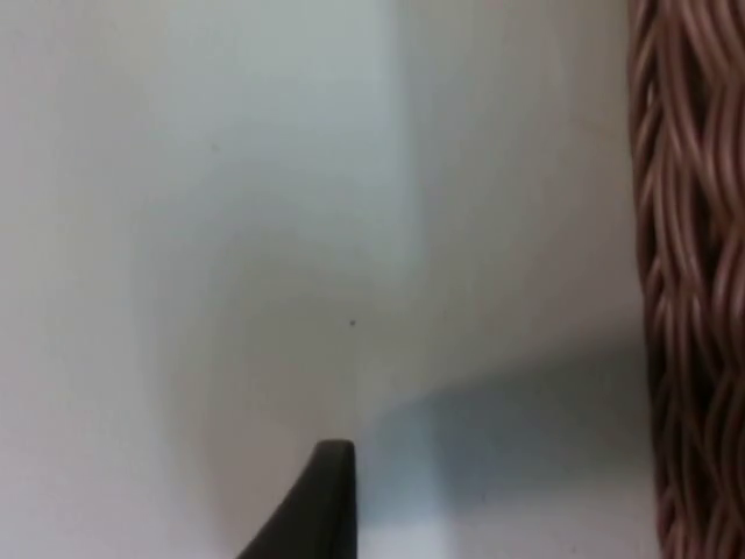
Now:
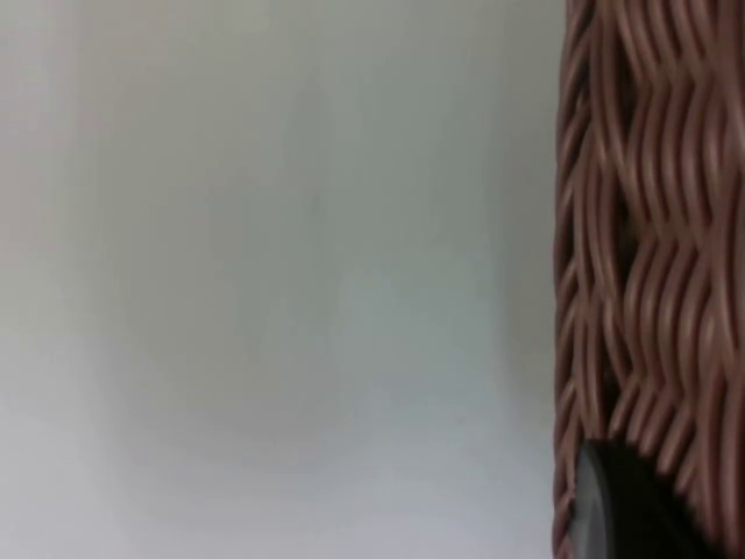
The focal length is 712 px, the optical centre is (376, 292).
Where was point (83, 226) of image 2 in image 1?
out of view
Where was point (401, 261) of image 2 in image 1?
out of view
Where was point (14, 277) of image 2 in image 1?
out of view
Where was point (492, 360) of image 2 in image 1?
out of view
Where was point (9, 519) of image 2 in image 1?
out of view
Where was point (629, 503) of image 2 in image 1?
on the gripper
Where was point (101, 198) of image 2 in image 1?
out of view
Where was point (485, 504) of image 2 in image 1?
out of view
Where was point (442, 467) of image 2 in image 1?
out of view
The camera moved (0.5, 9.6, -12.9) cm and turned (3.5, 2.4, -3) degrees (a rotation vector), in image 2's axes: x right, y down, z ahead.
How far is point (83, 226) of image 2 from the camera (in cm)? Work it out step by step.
Same point in image 1: out of view, so can't triangulate
Depth ~ 22.7 cm
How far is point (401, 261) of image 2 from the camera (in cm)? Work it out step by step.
Same point in image 1: out of view, so can't triangulate
Depth ~ 26.8 cm
